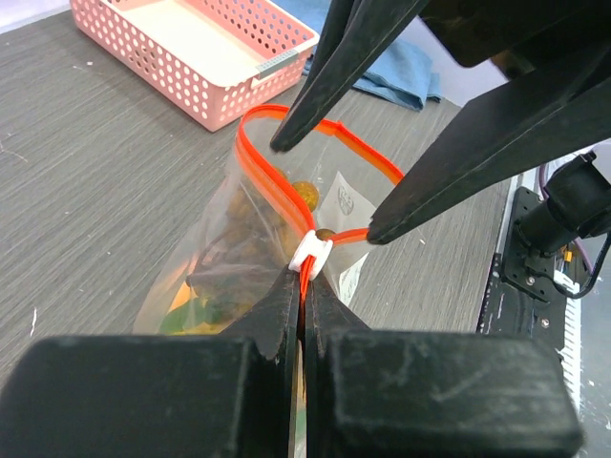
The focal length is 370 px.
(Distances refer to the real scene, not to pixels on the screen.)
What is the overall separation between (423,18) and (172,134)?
0.394m

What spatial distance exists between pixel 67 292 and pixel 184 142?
0.728ft

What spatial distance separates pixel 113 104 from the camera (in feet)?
1.537

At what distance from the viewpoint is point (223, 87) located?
1.377ft

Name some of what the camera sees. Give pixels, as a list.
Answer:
- thin orange-red zipper strip (269, 186)
- clear crinkly zip-top bag (224, 259)

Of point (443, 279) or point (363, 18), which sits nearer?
point (363, 18)

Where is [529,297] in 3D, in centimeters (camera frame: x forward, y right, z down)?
(47.9, 28.9, 8.6)

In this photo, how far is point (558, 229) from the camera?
0.482 m

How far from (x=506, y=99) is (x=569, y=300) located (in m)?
0.496

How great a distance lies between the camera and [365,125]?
0.587 metres

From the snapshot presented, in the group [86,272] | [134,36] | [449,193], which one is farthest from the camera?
[134,36]

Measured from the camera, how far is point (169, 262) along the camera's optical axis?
37.1 centimetres

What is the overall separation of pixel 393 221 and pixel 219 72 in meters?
0.515

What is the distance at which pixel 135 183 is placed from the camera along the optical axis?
413mm

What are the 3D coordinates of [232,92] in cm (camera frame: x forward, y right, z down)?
(45.0, -8.9, -16.8)

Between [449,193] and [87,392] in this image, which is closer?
[87,392]

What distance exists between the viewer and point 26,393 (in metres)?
0.031

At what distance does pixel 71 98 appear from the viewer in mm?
454
